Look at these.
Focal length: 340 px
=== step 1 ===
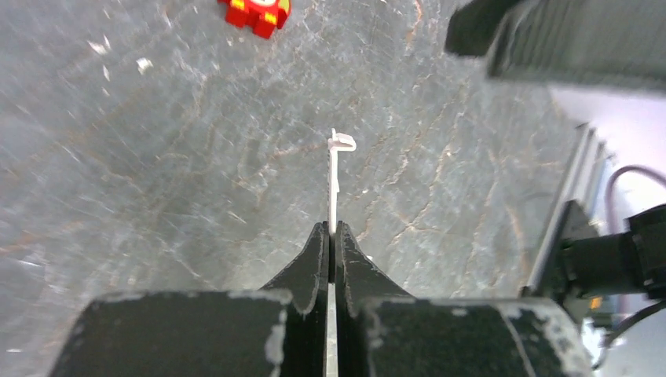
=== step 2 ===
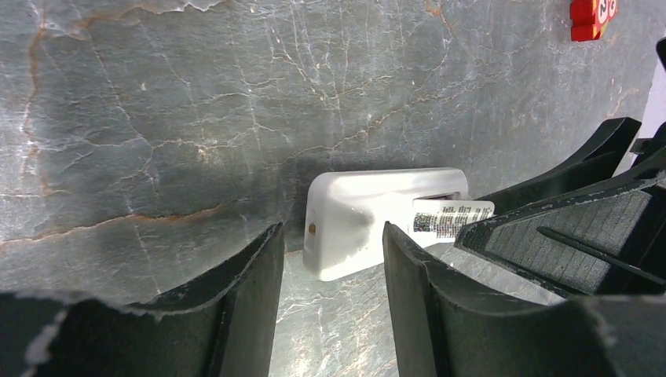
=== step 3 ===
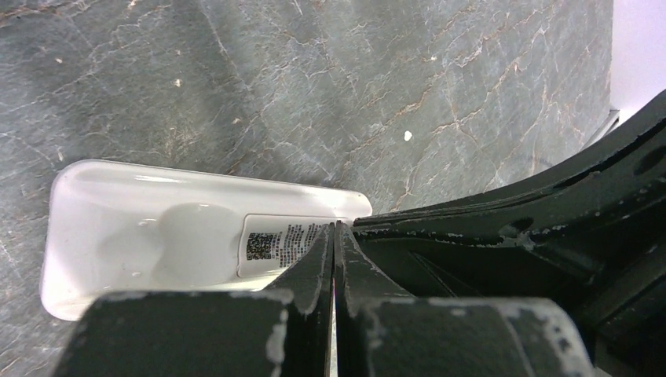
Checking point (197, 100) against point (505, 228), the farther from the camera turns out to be point (197, 100).
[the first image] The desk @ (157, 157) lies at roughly 20 cm from the camera.
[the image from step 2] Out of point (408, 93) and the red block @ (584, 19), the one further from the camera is the red block @ (584, 19).
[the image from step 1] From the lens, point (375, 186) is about 28 cm away.
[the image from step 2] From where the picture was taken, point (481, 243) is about 16 cm away.
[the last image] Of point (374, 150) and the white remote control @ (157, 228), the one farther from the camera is point (374, 150).
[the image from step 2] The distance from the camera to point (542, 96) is 31 cm.
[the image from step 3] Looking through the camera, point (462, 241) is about 11 cm away.
